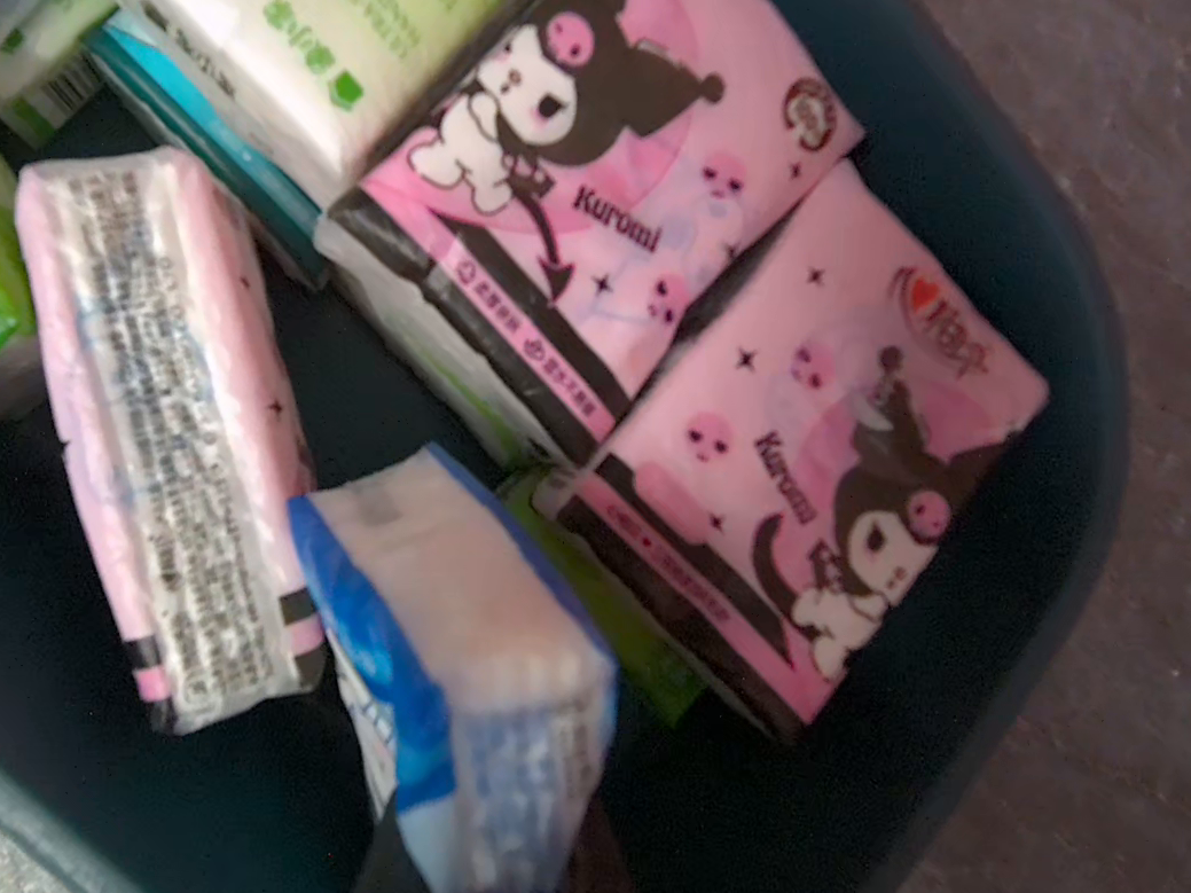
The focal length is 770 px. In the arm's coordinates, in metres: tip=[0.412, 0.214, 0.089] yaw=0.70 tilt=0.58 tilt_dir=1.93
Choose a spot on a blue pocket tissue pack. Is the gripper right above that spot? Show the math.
Blue pocket tissue pack: pixel (449, 668)
Spot straight below the gripper: (494, 828)
Error right in the image ≈ -0.009 m
Error up in the image ≈ 0.025 m
Image right, in the arm's axes = (cos(yaw), sin(yaw)) = (cos(0.70), sin(0.70)) = (0.765, 0.644)
Image up, in the arm's axes = (-sin(yaw), cos(yaw)) = (-0.644, 0.765)
Move = error right · image right + error up · image up = -0.009 · (0.765, 0.644) + 0.025 · (-0.644, 0.765) = (-0.023, 0.013) m
New position = tip + move = (0.412, 0.214) + (-0.023, 0.013) = (0.389, 0.227) m
Length of the move = √((-0.023)² + 0.013²) = 0.026 m
Lined up (within 0.02 m)? 0.026 ≥ 0.02, so no
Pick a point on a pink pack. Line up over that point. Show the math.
Pink pack: pixel (166, 430)
Spot straight below the gripper: (494, 828)
Error right in the image ≈ -0.043 m
Error up in the image ≈ 0.047 m
Image right, in the arm's axes = (cos(yaw), sin(yaw)) = (cos(0.70), sin(0.70)) = (0.765, 0.644)
Image up, in the arm's axes = (-sin(yaw), cos(yaw)) = (-0.644, 0.765)
Move = error right · image right + error up · image up = -0.043 · (0.765, 0.644) + 0.047 · (-0.644, 0.765) = (-0.063, 0.008) m
New position = tip + move = (0.412, 0.214) + (-0.063, 0.008) = (0.349, 0.222) m
Length of the move = √((-0.063)² + 0.008²) = 0.064 m
Lined up to begin with (within 0.02 m)? 0.064 ≥ 0.02, so no
